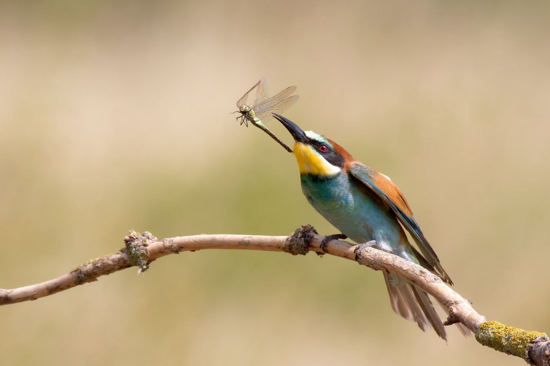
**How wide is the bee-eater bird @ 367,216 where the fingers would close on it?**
roughly 7.5 cm

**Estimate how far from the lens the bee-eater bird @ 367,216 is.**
roughly 45.8 cm

